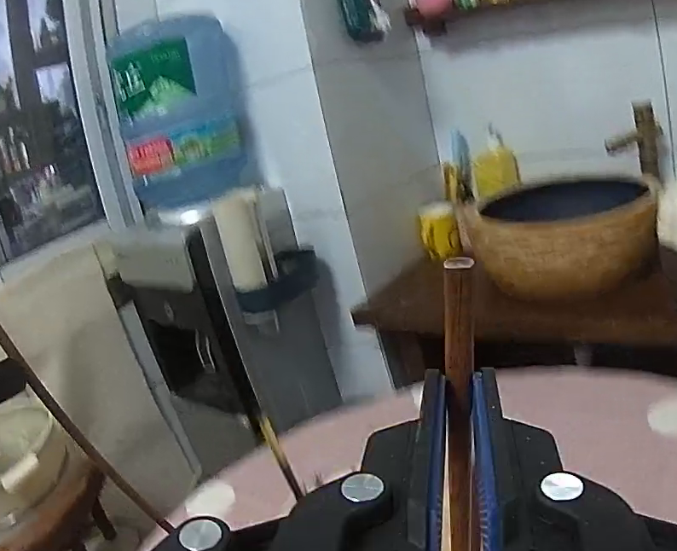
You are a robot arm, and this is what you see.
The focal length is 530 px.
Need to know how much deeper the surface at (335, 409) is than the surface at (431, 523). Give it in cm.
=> The depth of the surface at (335, 409) minus the depth of the surface at (431, 523) comes out to 119.6cm.
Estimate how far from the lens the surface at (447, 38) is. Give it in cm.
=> The surface at (447, 38) appears at a camera distance of 117.5cm.
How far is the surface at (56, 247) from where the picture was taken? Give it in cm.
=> By my estimate, the surface at (56, 247) is 112.0cm from the camera.
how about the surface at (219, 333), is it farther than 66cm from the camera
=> yes
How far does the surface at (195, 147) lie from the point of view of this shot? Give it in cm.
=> The camera is separated from the surface at (195, 147) by 99.5cm.
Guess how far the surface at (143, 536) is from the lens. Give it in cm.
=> The distance between the lens and the surface at (143, 536) is 76.9cm.
